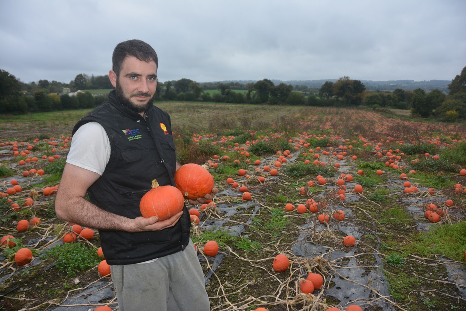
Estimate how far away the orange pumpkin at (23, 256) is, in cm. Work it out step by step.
Opposite edges: (23, 247), (23, 265)
Real span ≈ 26.3 cm
Apparent span = 265 − 247 = 18 px
Focal length ≈ 240 px
Depth = focal length × real span / apparent span = 240 × 26.3 / 18 = 350.7 cm
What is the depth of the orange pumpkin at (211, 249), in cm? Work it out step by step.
Opposite edges: (212, 240), (212, 256)
Real span ≈ 25.5 cm
Apparent span = 256 − 240 = 16 px
Depth = focal length × real span / apparent span = 240 × 25.5 / 16 = 382.5 cm
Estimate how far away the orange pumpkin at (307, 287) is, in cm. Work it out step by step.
Opposite edges: (300, 286), (313, 286)
Real span ≈ 16.9 cm
Apparent span = 313 − 300 = 13 px
Depth = focal length × real span / apparent span = 240 × 16.9 / 13 = 312.0 cm
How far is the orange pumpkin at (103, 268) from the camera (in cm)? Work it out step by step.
Opposite edges: (104, 259), (104, 276)
Real span ≈ 23.5 cm
Apparent span = 276 − 259 = 17 px
Depth = focal length × real span / apparent span = 240 × 23.5 / 17 = 331.8 cm
